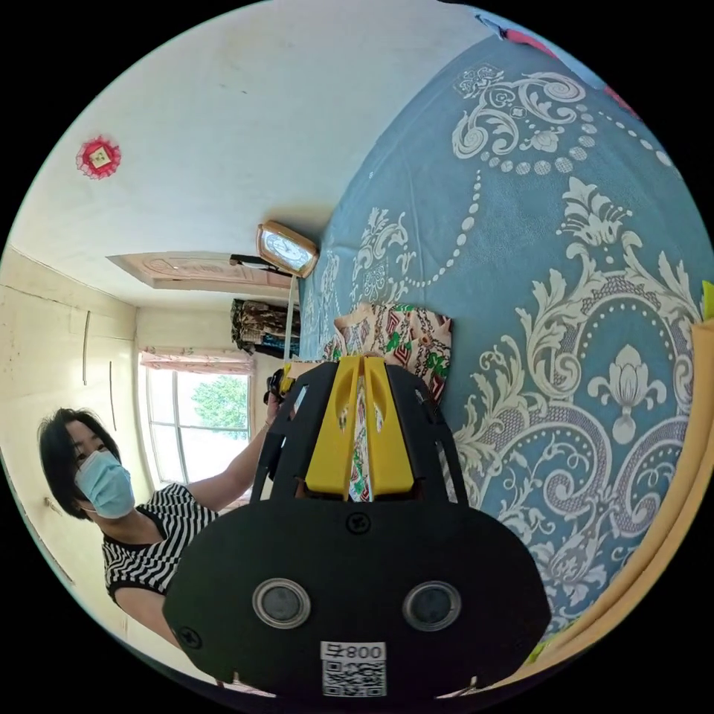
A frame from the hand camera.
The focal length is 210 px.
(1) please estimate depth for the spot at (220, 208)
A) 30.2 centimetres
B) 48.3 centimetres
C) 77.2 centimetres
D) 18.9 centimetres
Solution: C) 77.2 centimetres
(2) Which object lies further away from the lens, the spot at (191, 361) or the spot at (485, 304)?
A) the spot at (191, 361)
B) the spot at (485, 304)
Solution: A) the spot at (191, 361)
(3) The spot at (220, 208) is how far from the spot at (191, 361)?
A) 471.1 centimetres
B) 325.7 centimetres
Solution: B) 325.7 centimetres
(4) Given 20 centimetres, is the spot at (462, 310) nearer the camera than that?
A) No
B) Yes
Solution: A) No
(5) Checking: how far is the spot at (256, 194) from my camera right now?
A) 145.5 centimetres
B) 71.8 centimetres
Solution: B) 71.8 centimetres
